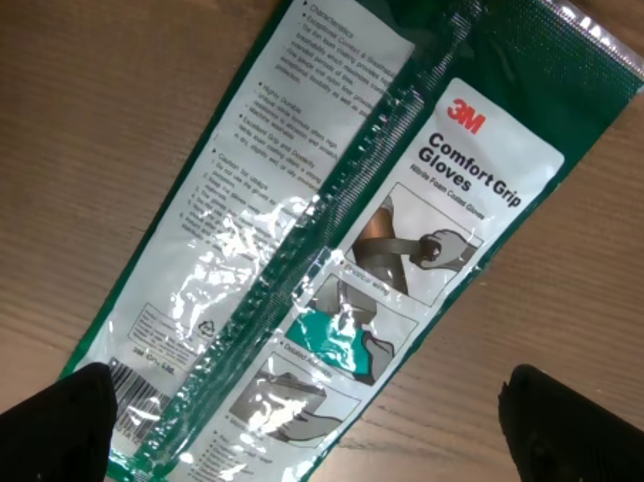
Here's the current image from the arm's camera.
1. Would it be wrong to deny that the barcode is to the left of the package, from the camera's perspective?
Yes
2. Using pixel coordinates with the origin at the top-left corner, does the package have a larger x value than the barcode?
Yes
